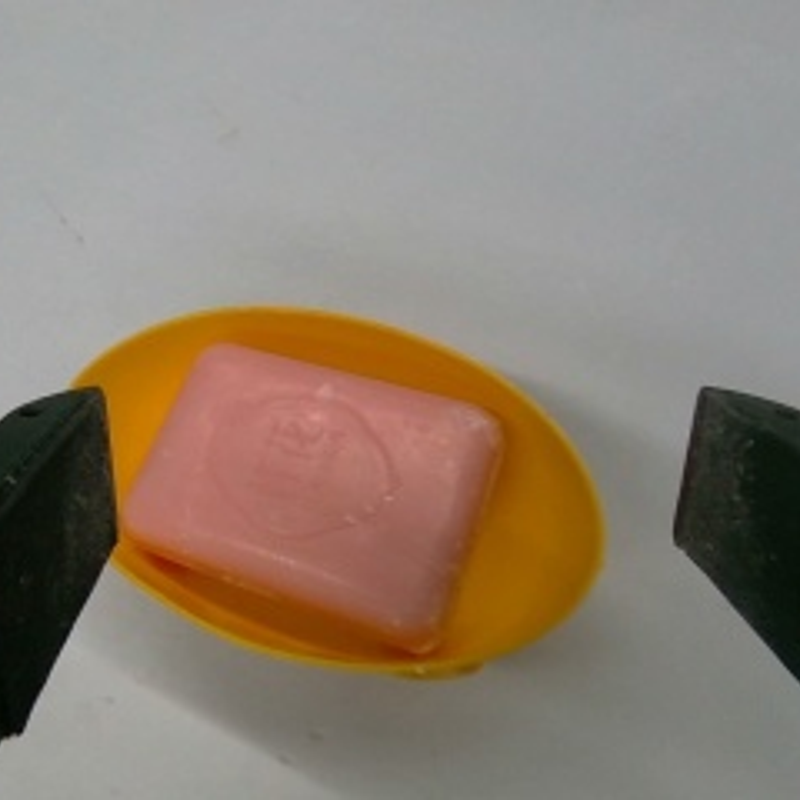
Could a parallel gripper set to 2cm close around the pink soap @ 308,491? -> nope
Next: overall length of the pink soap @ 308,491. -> I make the pink soap @ 308,491 about 7.5cm.
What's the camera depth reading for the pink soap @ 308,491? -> Approximately 15.7cm.
